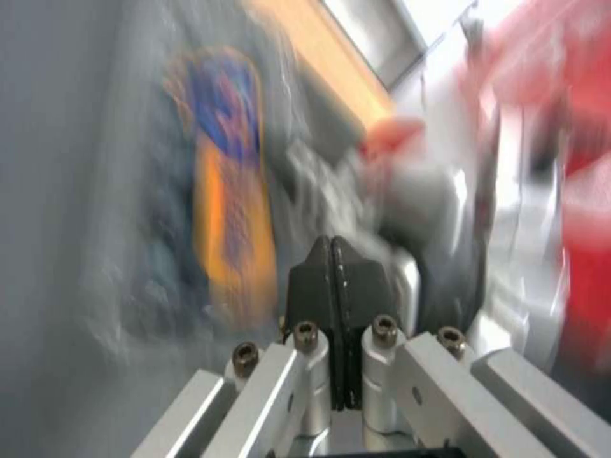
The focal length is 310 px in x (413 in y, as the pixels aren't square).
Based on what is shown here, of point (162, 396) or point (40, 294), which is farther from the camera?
point (162, 396)

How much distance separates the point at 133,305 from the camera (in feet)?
0.511

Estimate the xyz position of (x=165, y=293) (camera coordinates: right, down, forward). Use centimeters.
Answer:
(-7.7, 2.5, 17.0)

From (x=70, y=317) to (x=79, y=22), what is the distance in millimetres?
151

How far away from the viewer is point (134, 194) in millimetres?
180

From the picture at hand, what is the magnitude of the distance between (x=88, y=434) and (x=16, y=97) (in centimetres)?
12.8

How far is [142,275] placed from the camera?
0.165 metres

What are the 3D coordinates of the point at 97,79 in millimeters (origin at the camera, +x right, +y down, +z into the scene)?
(-130, -72, 191)

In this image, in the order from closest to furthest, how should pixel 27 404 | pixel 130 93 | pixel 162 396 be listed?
pixel 27 404
pixel 162 396
pixel 130 93

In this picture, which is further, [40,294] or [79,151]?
[79,151]

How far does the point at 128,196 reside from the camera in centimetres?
17.7

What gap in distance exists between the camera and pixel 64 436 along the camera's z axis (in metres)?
0.117

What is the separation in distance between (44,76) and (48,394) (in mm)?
128

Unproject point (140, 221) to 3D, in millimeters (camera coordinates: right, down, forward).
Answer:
(-94, -5, 176)

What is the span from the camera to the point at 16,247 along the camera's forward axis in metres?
0.128

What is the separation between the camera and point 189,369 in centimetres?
16.5

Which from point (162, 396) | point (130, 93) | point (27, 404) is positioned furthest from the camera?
point (130, 93)

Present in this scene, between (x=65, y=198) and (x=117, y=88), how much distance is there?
0.076 meters

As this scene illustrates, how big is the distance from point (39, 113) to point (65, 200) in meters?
0.039

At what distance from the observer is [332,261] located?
0.122 metres

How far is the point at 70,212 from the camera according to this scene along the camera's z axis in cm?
15.0

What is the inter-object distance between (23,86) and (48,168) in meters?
0.038

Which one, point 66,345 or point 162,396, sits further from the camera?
point 162,396
